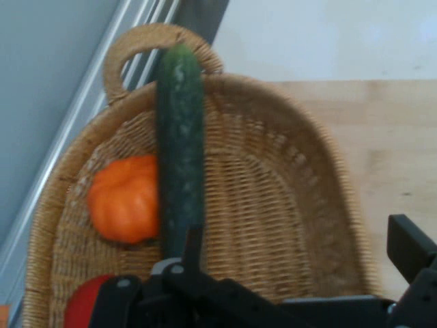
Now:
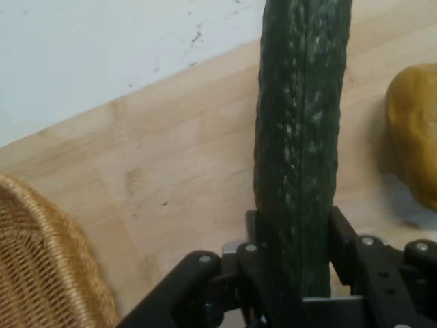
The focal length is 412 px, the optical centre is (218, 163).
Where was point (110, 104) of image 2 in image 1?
[370, 82]
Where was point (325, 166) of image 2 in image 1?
out of view
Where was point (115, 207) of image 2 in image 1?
[349, 177]
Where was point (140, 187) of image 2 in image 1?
[382, 169]
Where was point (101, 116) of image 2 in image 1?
[356, 90]
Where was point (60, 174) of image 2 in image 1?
hidden
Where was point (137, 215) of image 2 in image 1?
[372, 193]
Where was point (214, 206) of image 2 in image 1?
out of view
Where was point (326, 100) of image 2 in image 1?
out of view
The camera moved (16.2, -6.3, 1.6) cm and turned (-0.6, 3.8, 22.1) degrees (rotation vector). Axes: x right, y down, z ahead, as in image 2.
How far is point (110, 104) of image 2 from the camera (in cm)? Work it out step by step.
In image 1: (370, 82)
Lens distortion: small
Corrected for the turn = (370, 82) rotated by (0.6, -3.8, -22.1) degrees = (299, 34)
Shift in x = 299 − 110 = 189 px
Pixels from centre = 299 − 218 = 81 px
Depth = (focal length × move right − pixels from centre × move ahead) ÷ shift = (412 × 16.2 − 81 × 1.6) ÷ 189 = (6674.4 − 129.6) ÷ 189 = 6544.8 ÷ 189 = 34.6 cm
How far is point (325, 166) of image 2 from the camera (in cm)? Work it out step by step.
In image 1: out of view, so can't triangulate
Estimated depth ≈ 16.3 cm
